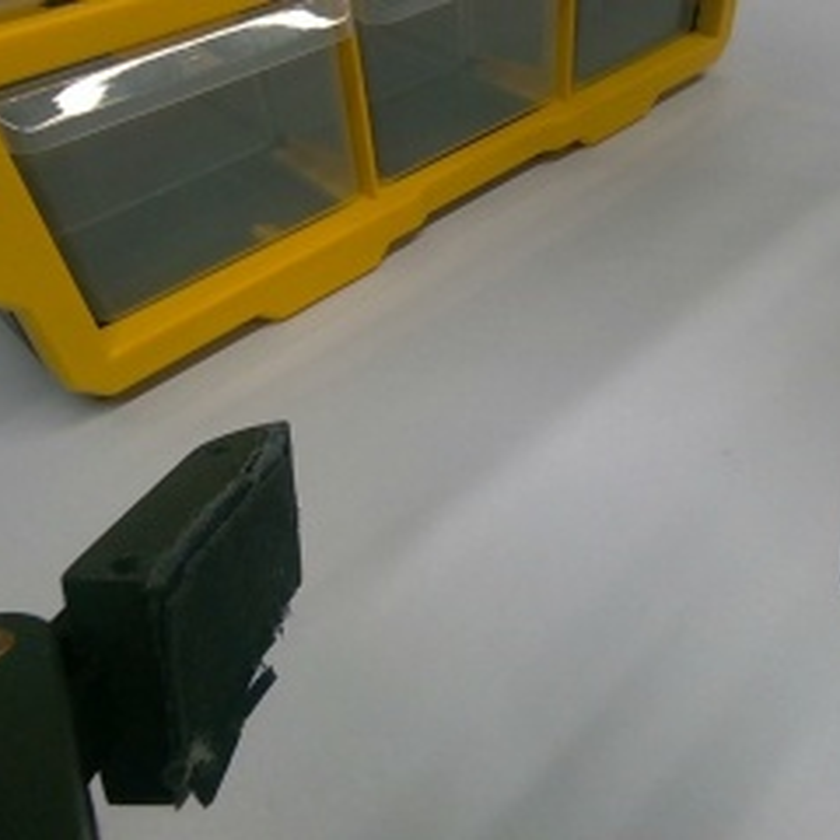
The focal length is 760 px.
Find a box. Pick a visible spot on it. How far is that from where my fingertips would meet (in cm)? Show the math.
Where the fingertips would meet: pixel (572, 470), depth ≈ 11.4 cm
Box: pixel (180, 148), depth ≈ 24.6 cm
Forward = object depth − fingertip depth = 24.6 − 11.4 = 13.2 cm
Right of the fingertips ≈ -11.6 cm
Down from the fingertips ≈ -9.6 cm
Total distance = √(forward² + right² + down²) = √(13.2² + (-11.6)² + (-9.6)²) = 20.0 cm
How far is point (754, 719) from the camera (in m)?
0.199
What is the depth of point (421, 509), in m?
0.243
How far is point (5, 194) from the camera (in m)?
0.207
